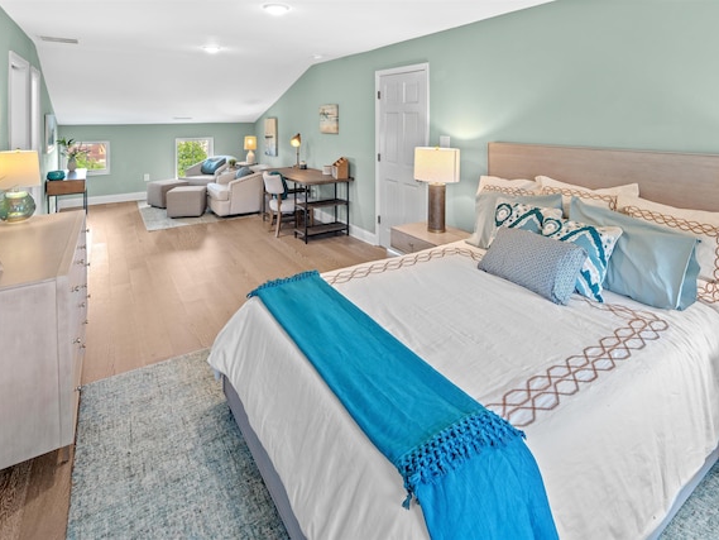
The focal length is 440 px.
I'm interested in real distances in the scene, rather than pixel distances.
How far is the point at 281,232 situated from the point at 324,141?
4.60 feet

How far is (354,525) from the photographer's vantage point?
1133mm

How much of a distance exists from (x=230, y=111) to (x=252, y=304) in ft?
22.6

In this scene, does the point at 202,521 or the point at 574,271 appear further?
the point at 574,271

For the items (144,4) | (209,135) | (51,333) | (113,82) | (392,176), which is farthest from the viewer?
(209,135)

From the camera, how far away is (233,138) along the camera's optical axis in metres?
9.12

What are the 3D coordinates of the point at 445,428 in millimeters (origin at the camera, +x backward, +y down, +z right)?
(-1181, 423, 231)

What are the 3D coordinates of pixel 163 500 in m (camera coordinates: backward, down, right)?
(-1.80, 0.92, -0.79)

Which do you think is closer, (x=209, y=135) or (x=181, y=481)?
(x=181, y=481)

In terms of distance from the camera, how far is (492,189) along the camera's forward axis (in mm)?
3156

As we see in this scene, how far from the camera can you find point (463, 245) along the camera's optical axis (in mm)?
3007

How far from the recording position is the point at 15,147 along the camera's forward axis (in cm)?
356

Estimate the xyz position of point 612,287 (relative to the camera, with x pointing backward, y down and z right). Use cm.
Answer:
(-217, 9, 126)

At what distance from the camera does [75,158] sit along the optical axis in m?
6.59

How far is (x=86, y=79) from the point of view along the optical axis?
581cm

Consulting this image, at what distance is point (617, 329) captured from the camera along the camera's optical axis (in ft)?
5.82

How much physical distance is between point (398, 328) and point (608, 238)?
116 centimetres

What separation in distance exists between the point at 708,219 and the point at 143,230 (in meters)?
6.22

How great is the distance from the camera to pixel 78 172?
6.08 metres

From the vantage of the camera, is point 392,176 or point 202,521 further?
point 392,176

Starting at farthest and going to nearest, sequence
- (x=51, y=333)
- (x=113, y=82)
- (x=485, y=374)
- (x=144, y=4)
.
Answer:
(x=113, y=82) > (x=144, y=4) > (x=51, y=333) > (x=485, y=374)

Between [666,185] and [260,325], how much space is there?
88.1 inches

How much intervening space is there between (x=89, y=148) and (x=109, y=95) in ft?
6.44
